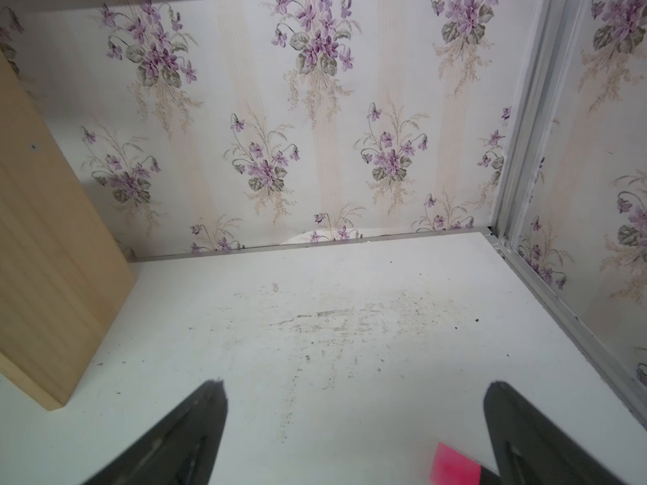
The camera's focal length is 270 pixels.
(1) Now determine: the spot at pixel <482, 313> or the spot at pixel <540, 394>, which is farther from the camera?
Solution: spot at pixel <482, 313>
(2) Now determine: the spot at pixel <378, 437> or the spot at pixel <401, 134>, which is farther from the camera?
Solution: spot at pixel <401, 134>
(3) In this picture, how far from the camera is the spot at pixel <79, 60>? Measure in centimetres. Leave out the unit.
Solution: 41.8
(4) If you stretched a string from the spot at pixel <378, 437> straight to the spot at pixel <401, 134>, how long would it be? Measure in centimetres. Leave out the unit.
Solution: 41.4
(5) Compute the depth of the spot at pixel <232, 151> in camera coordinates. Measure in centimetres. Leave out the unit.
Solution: 47.5
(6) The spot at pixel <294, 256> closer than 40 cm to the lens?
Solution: no
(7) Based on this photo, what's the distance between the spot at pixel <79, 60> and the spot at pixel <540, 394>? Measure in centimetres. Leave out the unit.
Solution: 68.9
